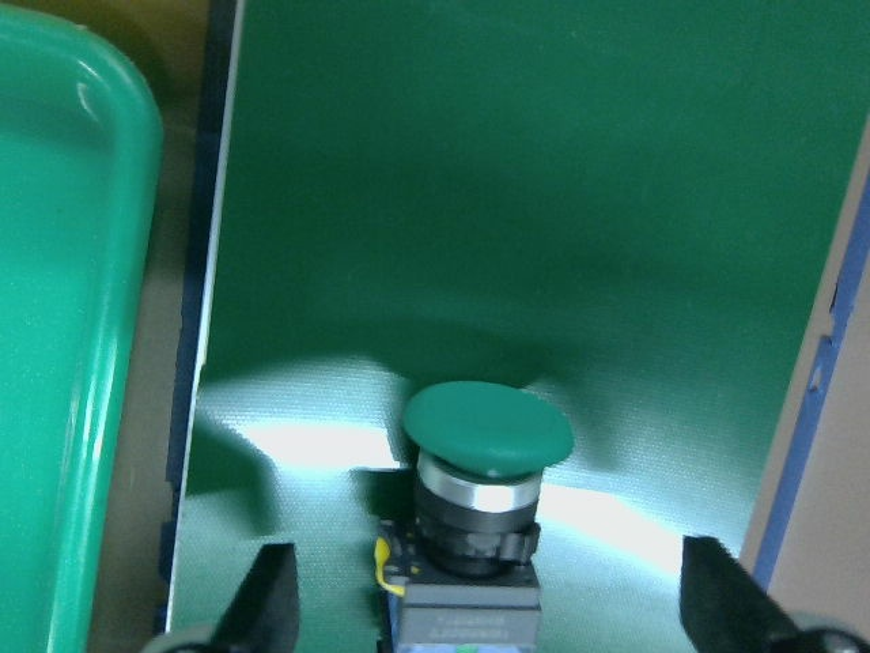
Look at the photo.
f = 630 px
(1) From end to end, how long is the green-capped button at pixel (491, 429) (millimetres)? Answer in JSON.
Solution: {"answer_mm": 39}
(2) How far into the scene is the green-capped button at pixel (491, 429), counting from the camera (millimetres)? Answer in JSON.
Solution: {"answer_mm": 142}
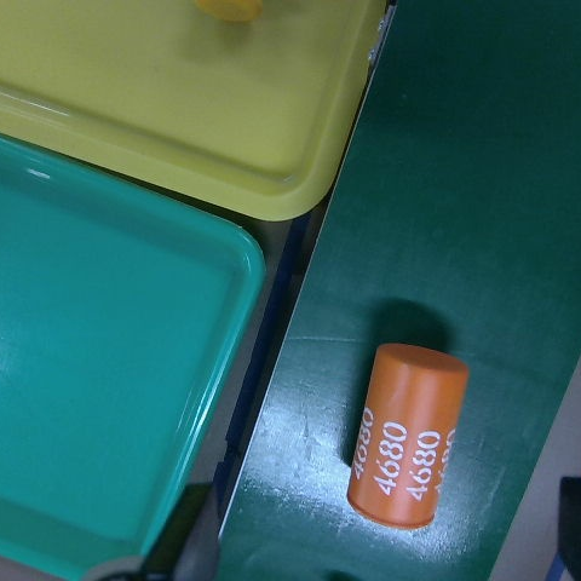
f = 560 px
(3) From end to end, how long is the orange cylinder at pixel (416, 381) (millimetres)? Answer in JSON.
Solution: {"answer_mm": 85}
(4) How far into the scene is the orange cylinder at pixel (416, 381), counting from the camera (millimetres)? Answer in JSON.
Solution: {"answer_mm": 257}
